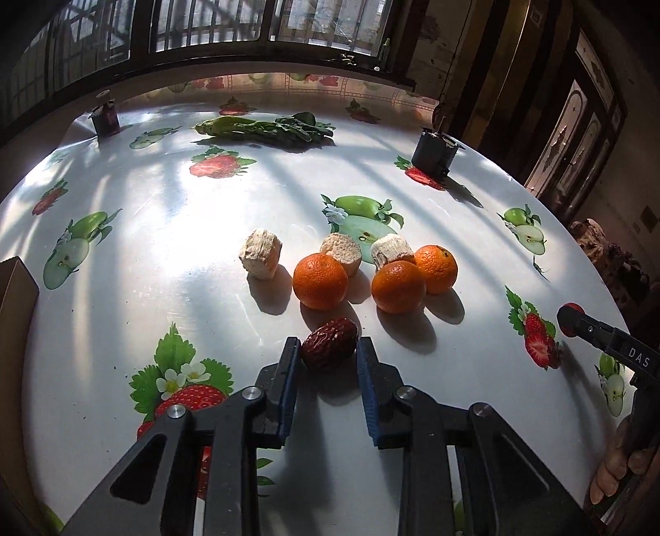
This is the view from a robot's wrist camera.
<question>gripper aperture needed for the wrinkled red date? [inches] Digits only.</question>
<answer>0.8</answer>
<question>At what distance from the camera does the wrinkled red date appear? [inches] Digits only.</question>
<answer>4.6</answer>
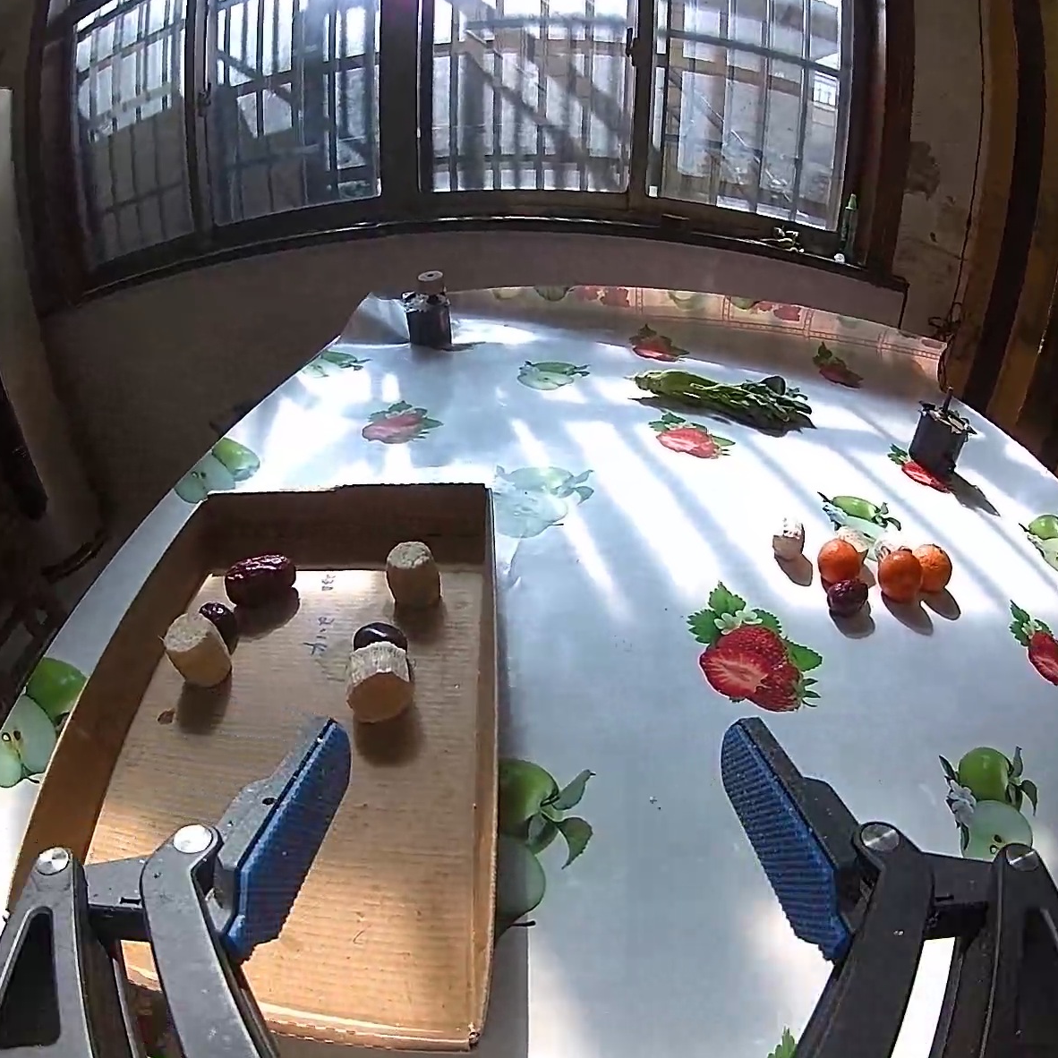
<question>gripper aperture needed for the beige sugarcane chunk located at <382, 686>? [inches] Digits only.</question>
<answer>1.1</answer>
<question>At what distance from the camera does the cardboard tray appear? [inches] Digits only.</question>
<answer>6.4</answer>
